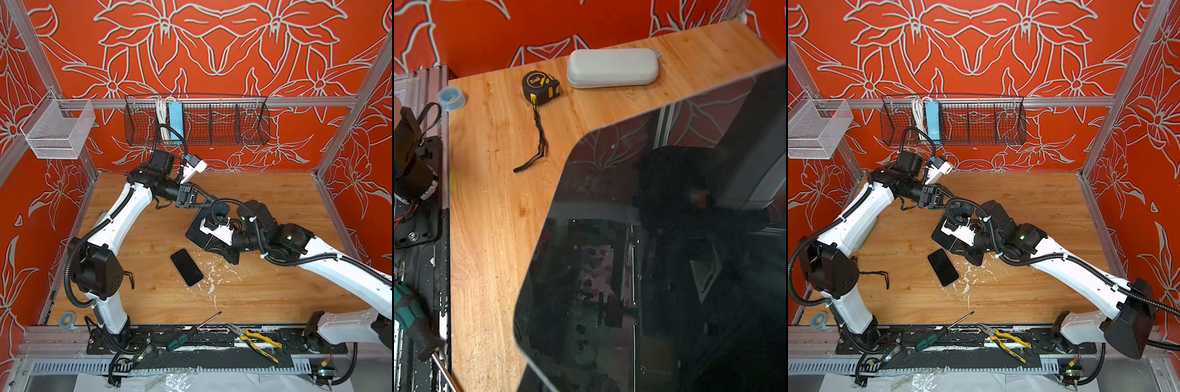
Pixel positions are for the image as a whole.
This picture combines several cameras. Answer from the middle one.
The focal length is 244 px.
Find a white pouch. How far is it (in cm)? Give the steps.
Location: (613, 67)
Endpoints: (566, 69), (658, 67)
Size in pixels = √((658 - 566)² + (69 - 67)²) = 92 px
True size ≈ 18.1 cm
Depth = focal length × true size / size in pixels = 244 × 18.1 / 92 = 48.0 cm
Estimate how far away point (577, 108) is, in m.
0.49
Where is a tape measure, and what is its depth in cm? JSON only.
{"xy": [540, 86], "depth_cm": 47.6}
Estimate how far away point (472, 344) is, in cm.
31.0
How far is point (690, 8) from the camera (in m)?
0.61
